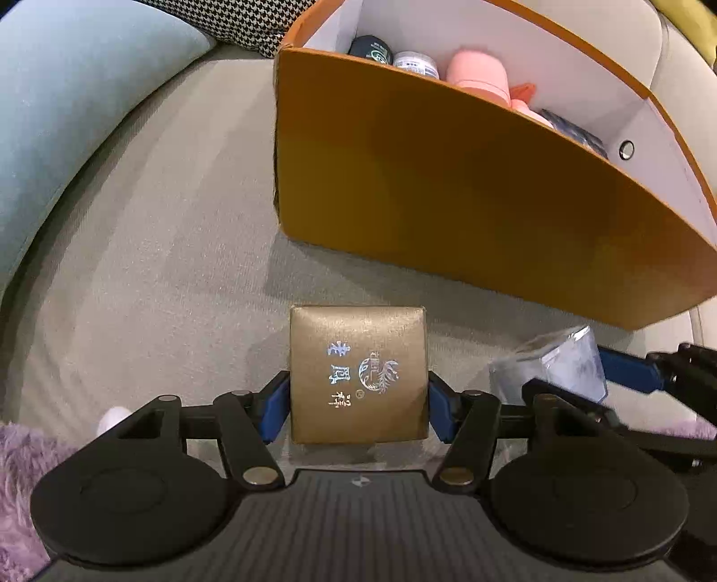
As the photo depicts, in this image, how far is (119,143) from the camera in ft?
0.614

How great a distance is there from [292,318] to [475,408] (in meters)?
0.072

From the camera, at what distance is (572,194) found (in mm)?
100

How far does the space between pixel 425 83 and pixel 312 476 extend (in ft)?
0.334

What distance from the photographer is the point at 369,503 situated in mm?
53

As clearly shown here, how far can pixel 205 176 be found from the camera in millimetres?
187

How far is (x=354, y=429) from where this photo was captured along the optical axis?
117 millimetres

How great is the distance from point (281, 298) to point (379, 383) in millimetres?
75

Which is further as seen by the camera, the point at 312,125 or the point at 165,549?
the point at 312,125

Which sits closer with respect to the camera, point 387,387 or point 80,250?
point 387,387

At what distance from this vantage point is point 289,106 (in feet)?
0.311

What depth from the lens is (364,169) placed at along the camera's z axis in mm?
117

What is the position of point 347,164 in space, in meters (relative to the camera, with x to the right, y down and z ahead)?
(-0.004, -0.049, 0.116)

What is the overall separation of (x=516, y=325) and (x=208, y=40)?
1.167ft

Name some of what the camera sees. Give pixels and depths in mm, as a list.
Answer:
- gold box (357, 374): 120 mm

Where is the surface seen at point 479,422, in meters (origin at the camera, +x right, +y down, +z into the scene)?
(0.032, 0.033, 0.080)

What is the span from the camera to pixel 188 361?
149 mm

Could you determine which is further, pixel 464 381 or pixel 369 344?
pixel 464 381
